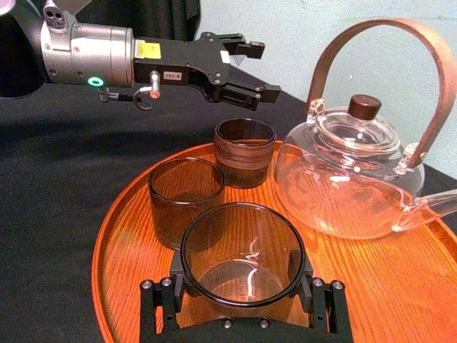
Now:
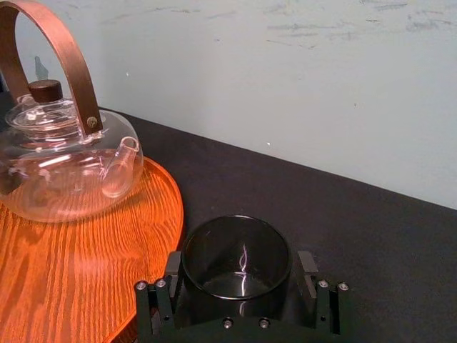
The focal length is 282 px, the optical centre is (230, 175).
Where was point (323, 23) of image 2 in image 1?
out of view
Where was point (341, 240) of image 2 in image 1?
out of view
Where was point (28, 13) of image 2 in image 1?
[426, 38]
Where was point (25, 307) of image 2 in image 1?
hidden
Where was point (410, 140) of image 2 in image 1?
out of view
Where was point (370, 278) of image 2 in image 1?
out of view
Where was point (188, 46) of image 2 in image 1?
out of view
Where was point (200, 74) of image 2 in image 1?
out of view
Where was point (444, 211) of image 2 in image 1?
out of view
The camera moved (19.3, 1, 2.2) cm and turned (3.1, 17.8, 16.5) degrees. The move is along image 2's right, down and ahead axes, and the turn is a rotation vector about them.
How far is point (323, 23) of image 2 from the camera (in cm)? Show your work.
Same point in image 1: out of view, so can't triangulate
Depth by eye ≈ 28.9 cm
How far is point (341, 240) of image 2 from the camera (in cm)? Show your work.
Same point in image 1: out of view, so can't triangulate
Depth by eye ≈ 25.8 cm
